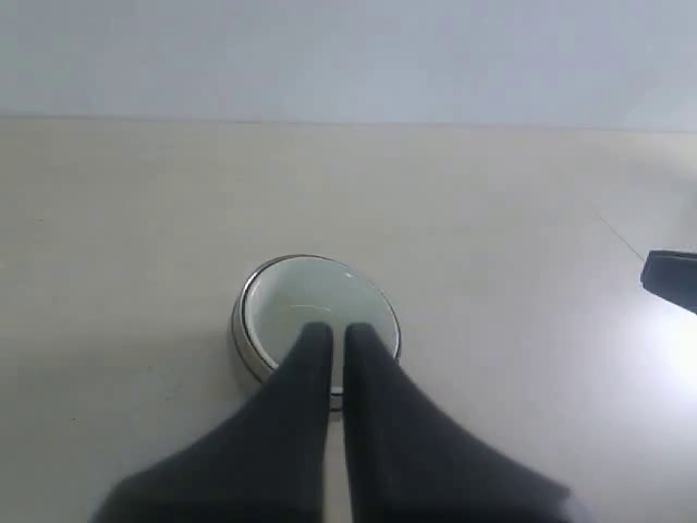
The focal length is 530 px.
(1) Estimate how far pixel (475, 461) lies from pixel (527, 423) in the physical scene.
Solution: I get 0.500 meters.
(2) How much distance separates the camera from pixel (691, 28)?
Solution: It's about 0.899 meters away.
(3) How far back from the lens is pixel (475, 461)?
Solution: 0.063 meters, roughly.
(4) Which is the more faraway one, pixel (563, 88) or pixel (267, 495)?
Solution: Pixel (563, 88) is further away.
